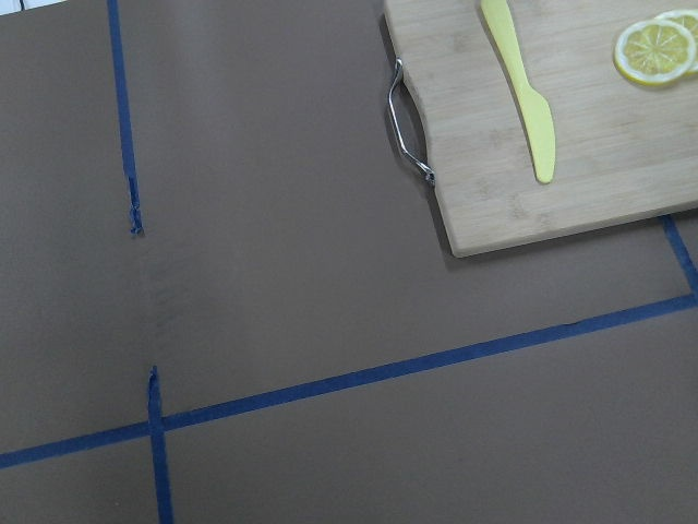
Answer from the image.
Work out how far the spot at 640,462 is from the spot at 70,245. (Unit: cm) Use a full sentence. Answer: The distance from the spot at 640,462 to the spot at 70,245 is 44.5 cm.
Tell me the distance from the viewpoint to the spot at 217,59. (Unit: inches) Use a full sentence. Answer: The z-distance from the camera to the spot at 217,59 is 17.5 in.
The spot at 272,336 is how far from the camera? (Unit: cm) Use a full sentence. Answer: Seen from the camera, the spot at 272,336 lies at a depth of 37.3 cm.
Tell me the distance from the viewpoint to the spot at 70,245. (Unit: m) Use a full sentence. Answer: Relative to the camera, the spot at 70,245 sits at a depth of 0.400 m.
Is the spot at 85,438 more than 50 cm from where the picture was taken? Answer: no
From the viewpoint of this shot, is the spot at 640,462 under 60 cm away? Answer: yes
